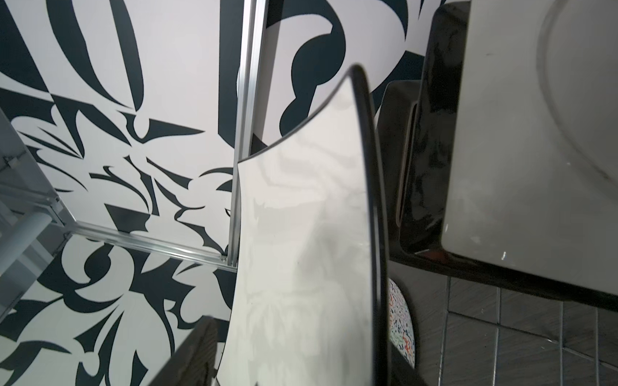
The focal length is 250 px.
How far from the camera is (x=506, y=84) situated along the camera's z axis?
0.152 meters

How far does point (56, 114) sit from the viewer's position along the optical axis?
469 millimetres

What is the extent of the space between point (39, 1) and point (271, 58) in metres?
0.365

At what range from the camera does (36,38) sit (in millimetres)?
371

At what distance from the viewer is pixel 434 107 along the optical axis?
0.686 feet

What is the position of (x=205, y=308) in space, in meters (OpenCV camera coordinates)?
(-0.322, 0.335, 0.739)

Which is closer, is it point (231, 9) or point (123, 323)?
point (231, 9)

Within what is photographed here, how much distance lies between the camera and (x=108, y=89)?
43.1cm

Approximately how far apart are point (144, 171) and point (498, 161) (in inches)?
26.43

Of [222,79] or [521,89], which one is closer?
[521,89]

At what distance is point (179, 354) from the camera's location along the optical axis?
6.8cm

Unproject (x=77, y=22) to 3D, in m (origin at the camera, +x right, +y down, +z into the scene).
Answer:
(-0.371, -0.257, 0.355)

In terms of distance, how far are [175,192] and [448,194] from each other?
639 millimetres

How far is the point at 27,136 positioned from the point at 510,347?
96.8cm

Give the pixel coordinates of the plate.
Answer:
[301, 269]

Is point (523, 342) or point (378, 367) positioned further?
point (523, 342)

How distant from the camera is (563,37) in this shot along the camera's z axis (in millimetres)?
147

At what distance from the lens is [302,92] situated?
1.432 feet
